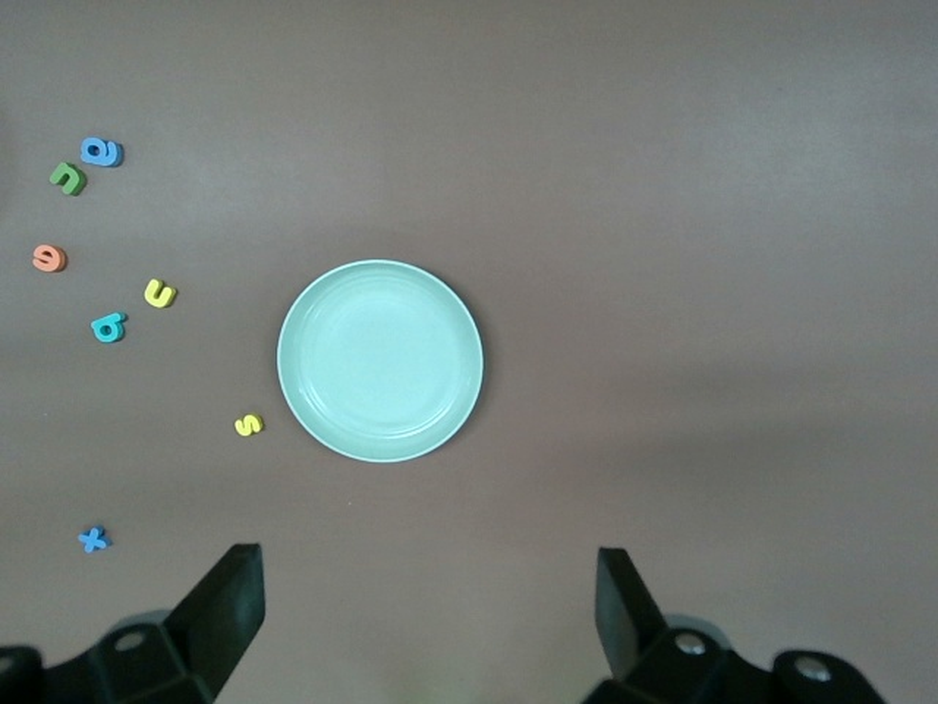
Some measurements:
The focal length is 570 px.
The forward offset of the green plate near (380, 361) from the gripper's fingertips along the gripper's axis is 0.406 m.
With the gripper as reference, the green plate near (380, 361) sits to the left.
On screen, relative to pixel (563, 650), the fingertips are higher.
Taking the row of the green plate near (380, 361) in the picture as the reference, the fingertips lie below it.
